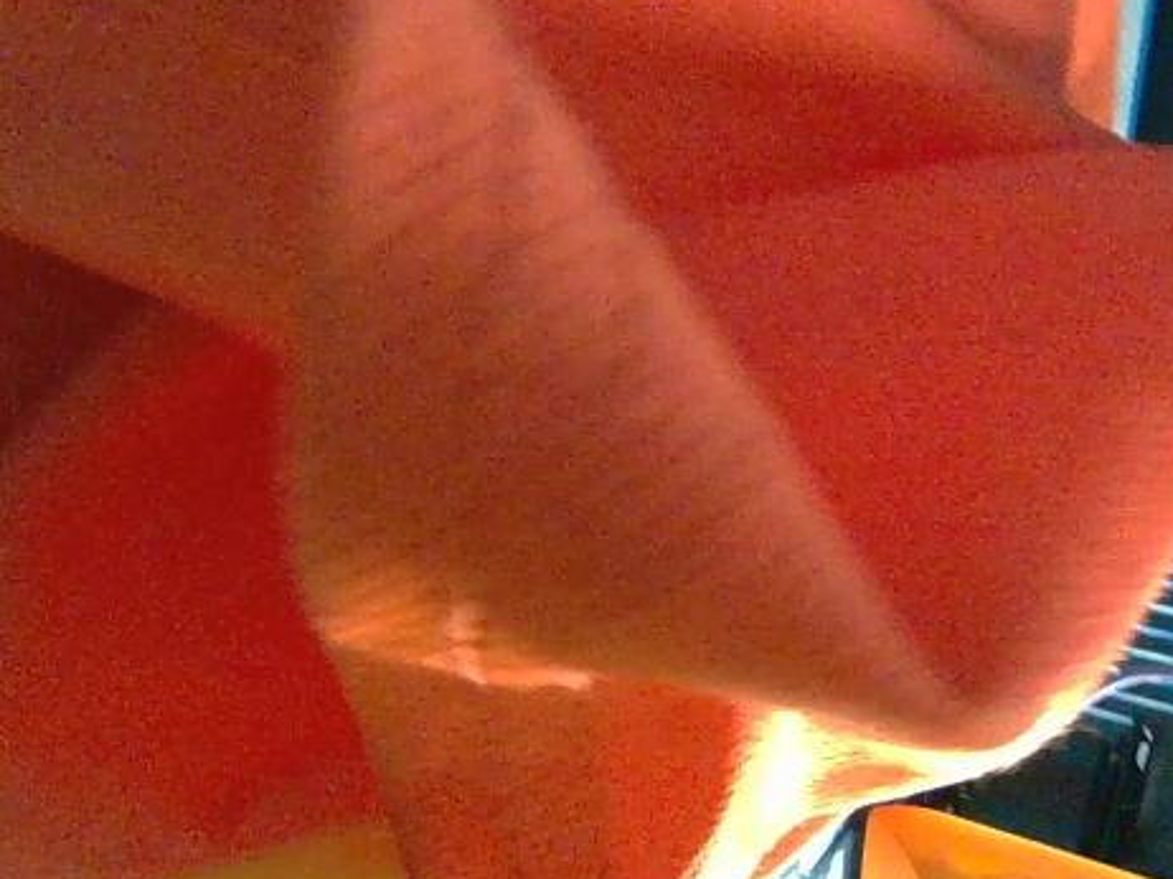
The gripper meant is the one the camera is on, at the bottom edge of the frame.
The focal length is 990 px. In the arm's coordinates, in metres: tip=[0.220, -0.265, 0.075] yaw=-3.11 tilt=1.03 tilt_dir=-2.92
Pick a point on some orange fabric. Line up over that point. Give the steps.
Orange fabric: pixel (732, 410)
Going straight down, the gripper lands at: (663, 859)
Gap right in the image ≈ 0.000 m
Gap up in the image ≈ 0.044 m
Image right, in the arm's axes = (cos(yaw), sin(yaw)) = (cos(-3.11), sin(-3.11)) = (-1.000, -0.032)
Image up, in the arm's axes = (-sin(yaw), cos(yaw)) = (0.032, -1.000)
Move = gap right * image right + gap up * image up = 0.000 * (-1.000, -0.032) + 0.044 * (0.032, -1.000) = (0.001, -0.044) m
Target = tip + move = (0.220, -0.265) + (0.001, -0.044) = (0.221, -0.309) m
Distance to move = sqrt(0.001^2 + (-0.044)^2) = 0.044 m
Lined up before the move (within 0.02 m)? 0.044 >= 0.02, so no
